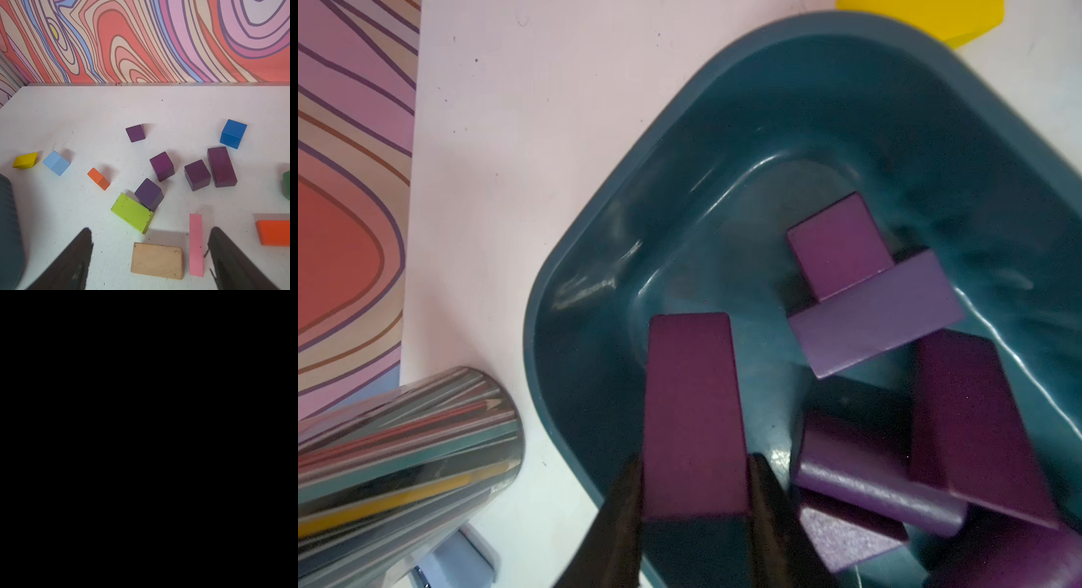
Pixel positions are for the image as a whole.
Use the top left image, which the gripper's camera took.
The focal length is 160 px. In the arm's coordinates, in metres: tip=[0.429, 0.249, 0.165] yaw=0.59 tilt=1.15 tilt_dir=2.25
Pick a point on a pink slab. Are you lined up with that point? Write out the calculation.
Pink slab: at (196, 244)
Spot straight below the gripper: (171, 261)
Gap right in the picture ≈ 0.032 m
Gap up in the picture ≈ 0.015 m
Picture right, in the arm's axes = (cos(yaw), sin(yaw)) = (cos(0.59), sin(0.59)) = (0.831, 0.556)
Picture up, in the arm's axes = (-sin(yaw), cos(yaw)) = (-0.556, 0.831)
Move = gap right × picture right + gap up × picture up = 0.032 × (0.831, 0.556) + 0.015 × (-0.556, 0.831) = (0.018, 0.030) m
Goal = tip + move = (0.429, 0.249) + (0.018, 0.030) = (0.447, 0.279) m
Distance to move = √(0.018² + 0.030²) = 0.035 m
Lined up (within 0.02 m)? 0.035 ≥ 0.02, so no
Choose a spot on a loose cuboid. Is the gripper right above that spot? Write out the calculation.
Loose cuboid: at (221, 166)
Spot straight below the gripper: (171, 261)
Gap right in the picture ≈ 0.086 m
Gap up in the picture ≈ 0.113 m
Picture right, in the arm's axes = (cos(yaw), sin(yaw)) = (cos(0.59), sin(0.59)) = (0.831, 0.556)
Picture up, in the arm's axes = (-sin(yaw), cos(yaw)) = (-0.556, 0.831)
Move = gap right × picture right + gap up × picture up = 0.086 × (0.831, 0.556) + 0.113 × (-0.556, 0.831) = (0.009, 0.142) m
Goal = tip + move = (0.429, 0.249) + (0.009, 0.142) = (0.438, 0.391) m
Distance to move = √(0.009² + 0.142²) = 0.142 m
Lined up (within 0.02 m)? 0.142 ≥ 0.02, so no
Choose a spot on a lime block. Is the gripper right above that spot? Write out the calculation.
Lime block: at (131, 212)
Spot straight below the gripper: (171, 261)
Gap right in the picture ≈ -0.056 m
Gap up in the picture ≈ 0.059 m
Picture right, in the arm's axes = (cos(yaw), sin(yaw)) = (cos(0.59), sin(0.59)) = (0.831, 0.556)
Picture up, in the arm's axes = (-sin(yaw), cos(yaw)) = (-0.556, 0.831)
Move = gap right × picture right + gap up × picture up = -0.056 × (0.831, 0.556) + 0.059 × (-0.556, 0.831) = (-0.079, 0.018) m
Goal = tip + move = (0.429, 0.249) + (-0.079, 0.018) = (0.350, 0.267) m
Distance to move = √((-0.079)² + 0.018²) = 0.081 m
Lined up (within 0.02 m)? 0.081 ≥ 0.02, so no
